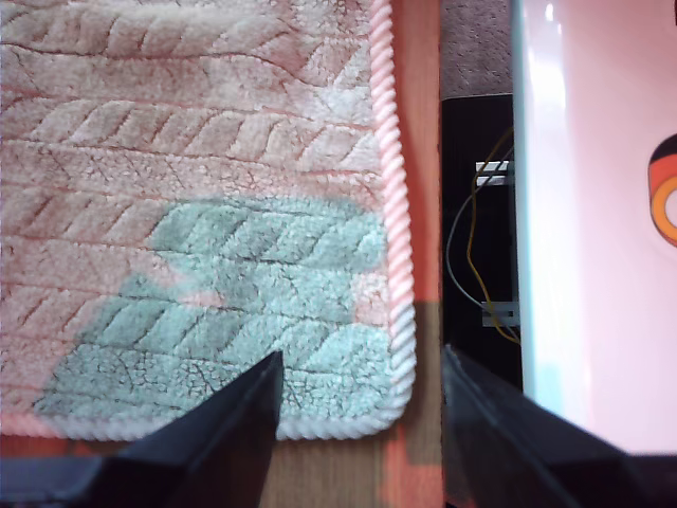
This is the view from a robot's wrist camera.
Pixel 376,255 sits 0.193 m from the camera.
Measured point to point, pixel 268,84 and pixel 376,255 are 0.087 m apart.
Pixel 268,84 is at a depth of 0.205 m.
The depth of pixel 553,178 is 0.191 m.
